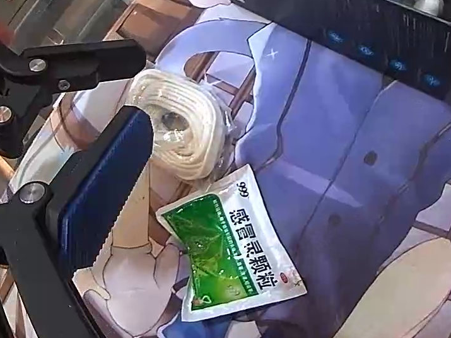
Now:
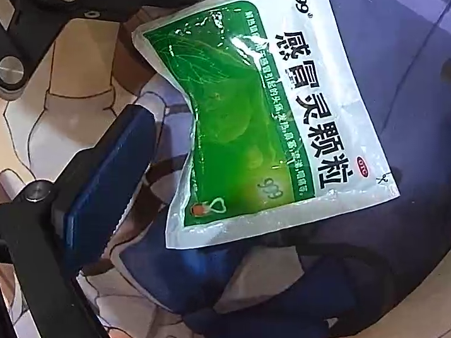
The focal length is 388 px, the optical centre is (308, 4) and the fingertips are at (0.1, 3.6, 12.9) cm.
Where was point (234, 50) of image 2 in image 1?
[208, 221]
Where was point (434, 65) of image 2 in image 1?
[323, 219]
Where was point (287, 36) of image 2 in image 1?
[236, 212]
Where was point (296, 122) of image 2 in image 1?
[242, 256]
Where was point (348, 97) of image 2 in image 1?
[273, 241]
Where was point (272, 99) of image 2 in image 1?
[229, 245]
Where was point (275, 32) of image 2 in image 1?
[229, 210]
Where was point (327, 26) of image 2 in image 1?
[258, 203]
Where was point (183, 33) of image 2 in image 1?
[181, 213]
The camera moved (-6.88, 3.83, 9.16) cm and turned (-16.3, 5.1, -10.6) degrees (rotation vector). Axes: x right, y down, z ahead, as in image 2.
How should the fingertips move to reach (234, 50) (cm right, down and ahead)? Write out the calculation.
Match in image 1: (208, 221)
Lens distortion: too large to triangulate
Estimated depth ~ 11.8 cm
Right of the camera = (x - centre x) * depth / focal length = (234 - 308) * 11.8 / 388 = -2.3 cm
Down from the camera = (y - centre y) * depth / focal length = (50 - 4) * 11.8 / 388 = 1.4 cm
From the fingertips = (right, down, depth) - fingertips = (-2.3, 1.4, 11.8) - (0.1, 3.6, 12.9) = (-2.4, -2.2, -1.1) cm
Would the fingertips close on that exact spot? no
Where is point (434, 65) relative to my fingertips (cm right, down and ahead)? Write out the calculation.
Match in image 1: (323, 219)
Lens distortion: significant, but it mostly cancels in the depth
With the camera's turn undone = (323, 219) rotated by (16.3, -5.1, 10.6) degrees = (262, 89)
Parallax in x = 262 - 434 = -172 px
Pixels from centre = 262 - 308 = -46 px
Depth = (focal length * move right - pixels from centre * move ahead) / parallax = (388 * (-6.88) - (-46) * 9.16) / (-172) = (-2669.44 - (-421.36)) / (-172) = -2248.08 / (-172) = 13.1 cm
Right of the camera ~ 4.5 cm
Down from the camera ~ 2.1 cm
From the fingertips = (right, down, depth) - fingertips = (4.5, 2.1, 13.1) - (0.1, 3.6, 12.9) = (4.4, -1.5, 0.2) cm
Would the fingertips close on that exact spot? maybe
